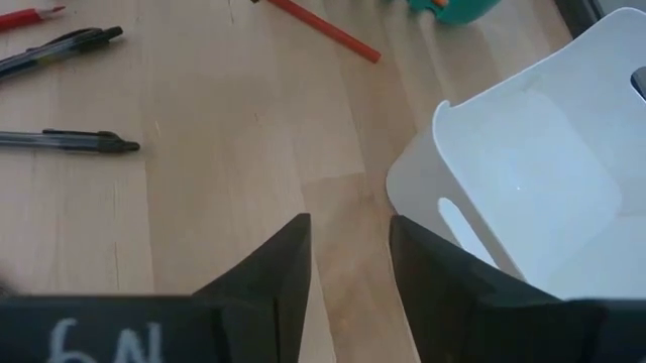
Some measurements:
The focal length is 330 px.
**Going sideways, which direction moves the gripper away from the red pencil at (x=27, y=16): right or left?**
right

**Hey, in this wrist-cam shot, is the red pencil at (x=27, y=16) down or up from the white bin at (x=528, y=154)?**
up

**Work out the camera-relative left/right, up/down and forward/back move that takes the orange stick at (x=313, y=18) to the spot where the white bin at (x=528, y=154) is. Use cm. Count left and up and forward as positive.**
-16.9, -10.6, 0.1

